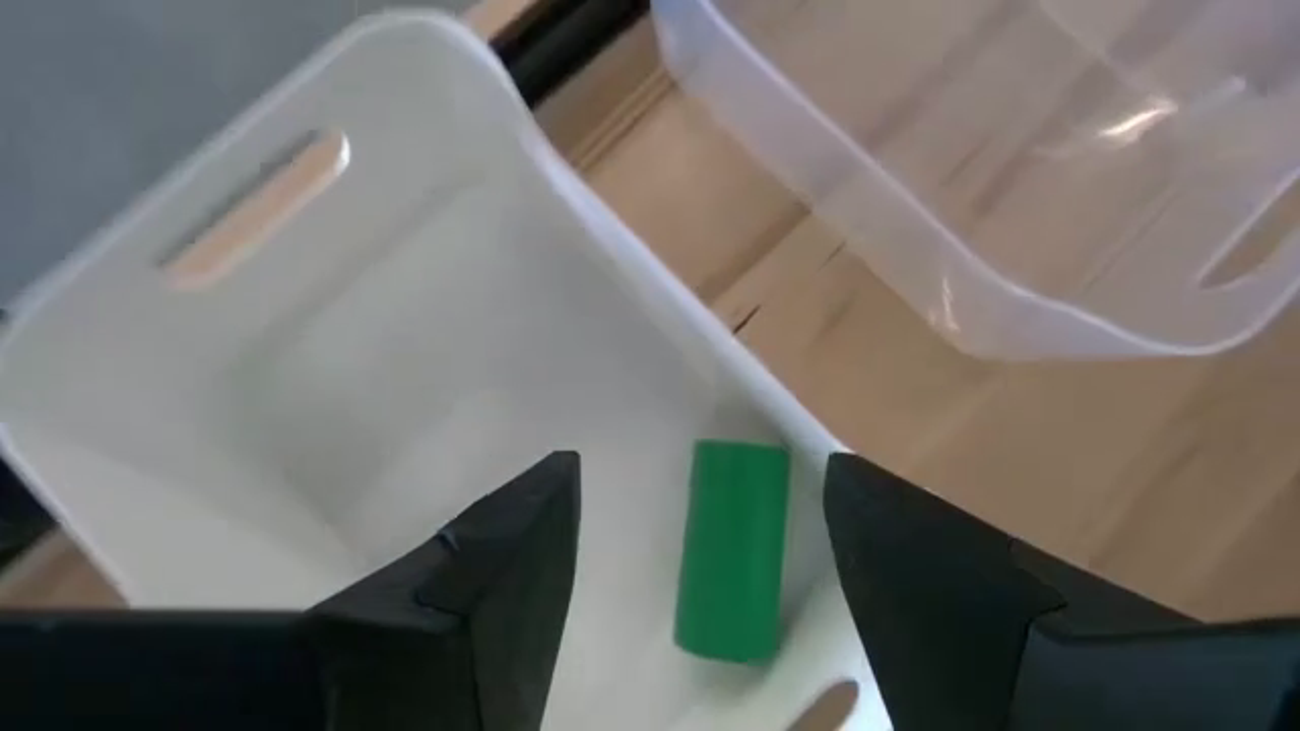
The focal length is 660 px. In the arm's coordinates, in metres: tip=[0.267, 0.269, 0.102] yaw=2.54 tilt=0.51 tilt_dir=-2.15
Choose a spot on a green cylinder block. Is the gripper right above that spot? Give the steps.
Green cylinder block: at (732, 549)
Spot straight below the gripper: (692, 484)
Error right in the picture: about 0.012 m
Error up in the picture: about -0.019 m
Picture right, in the arm's axes = (cos(yaw), sin(yaw)) = (cos(2.54), sin(2.54)) = (-0.824, 0.566)
Picture up, in the arm's axes = (-sin(yaw), cos(yaw)) = (-0.566, -0.824)
Move = error right * picture right + error up * picture up = 0.012 * (-0.824, 0.566) + (-0.019) * (-0.566, -0.824) = (0.001, 0.022) m
Goal = tip + move = (0.267, 0.269) + (0.001, 0.022) = (0.268, 0.291) m
Distance to move = sqrt(0.001^2 + 0.022^2) = 0.022 m
Lined up (within 0.02 m)? 0.022 >= 0.02, so no
